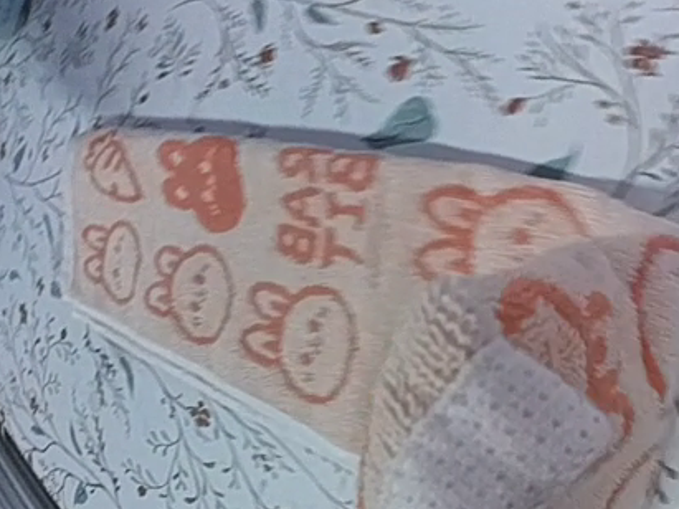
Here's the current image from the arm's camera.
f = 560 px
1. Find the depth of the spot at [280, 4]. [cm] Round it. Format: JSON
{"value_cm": 26}
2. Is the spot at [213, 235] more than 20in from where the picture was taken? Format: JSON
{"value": false}
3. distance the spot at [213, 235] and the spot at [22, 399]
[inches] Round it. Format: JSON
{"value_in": 12}
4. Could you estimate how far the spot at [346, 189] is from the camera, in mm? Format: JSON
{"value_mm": 221}
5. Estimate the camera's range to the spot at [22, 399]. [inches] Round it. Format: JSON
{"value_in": 17}
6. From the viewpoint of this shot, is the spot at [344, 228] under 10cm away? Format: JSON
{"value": false}
